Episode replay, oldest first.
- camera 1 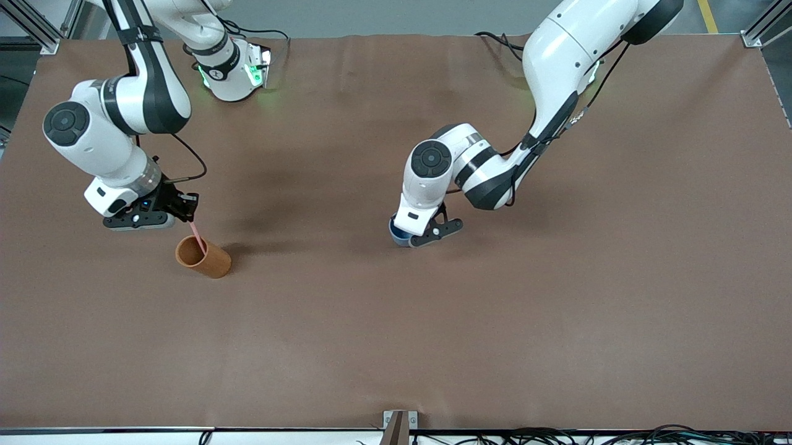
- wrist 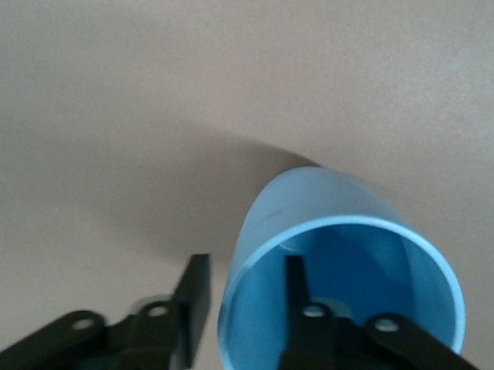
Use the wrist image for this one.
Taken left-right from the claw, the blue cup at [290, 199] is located 0.7 in to the right.
